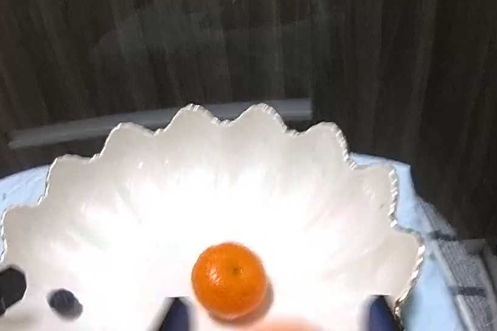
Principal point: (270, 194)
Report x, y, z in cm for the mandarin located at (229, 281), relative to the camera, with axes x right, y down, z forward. (-2.8, 4.4, 21.4)
